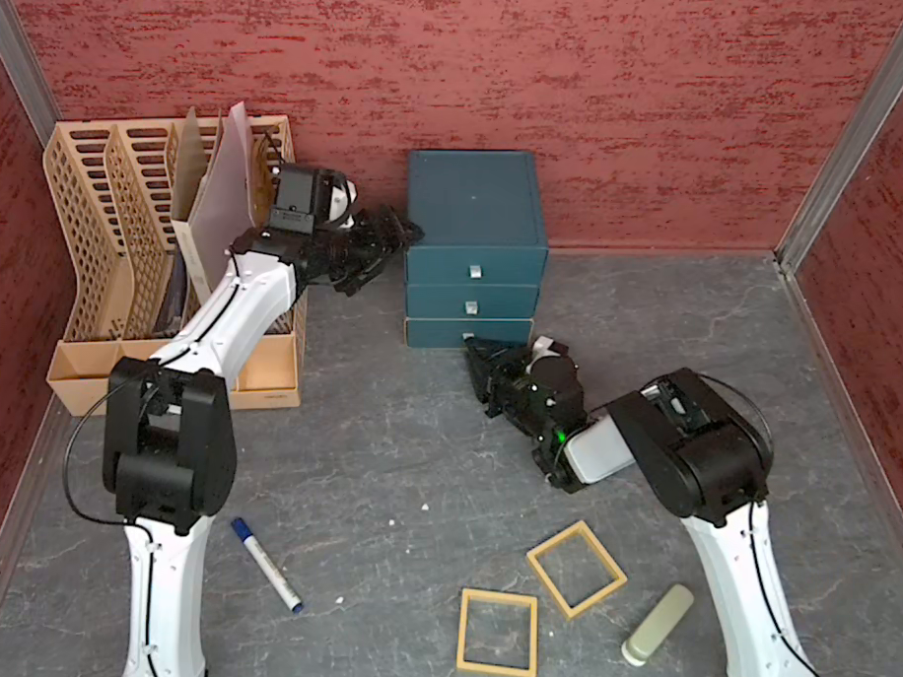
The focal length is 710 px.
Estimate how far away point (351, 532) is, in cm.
91.8
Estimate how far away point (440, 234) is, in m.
0.952
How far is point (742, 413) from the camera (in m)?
1.038
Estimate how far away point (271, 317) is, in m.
0.697
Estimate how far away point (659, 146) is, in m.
1.108
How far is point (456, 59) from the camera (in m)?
0.984
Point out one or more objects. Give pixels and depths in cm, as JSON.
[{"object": "brown printed cardboard sheet", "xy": [187, 144], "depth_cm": 98.7}]
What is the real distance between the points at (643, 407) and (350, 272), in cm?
38.5
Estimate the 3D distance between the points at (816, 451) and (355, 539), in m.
0.651
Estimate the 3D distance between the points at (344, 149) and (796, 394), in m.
0.777
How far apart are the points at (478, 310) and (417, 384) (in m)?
0.153
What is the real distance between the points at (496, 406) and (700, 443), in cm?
39.5
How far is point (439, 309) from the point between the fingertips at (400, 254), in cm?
10.6
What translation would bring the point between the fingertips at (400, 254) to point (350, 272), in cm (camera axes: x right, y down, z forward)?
-5.9, 3.0, -9.4
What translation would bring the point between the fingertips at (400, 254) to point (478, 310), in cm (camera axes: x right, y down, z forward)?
10.8, 7.6, 3.2
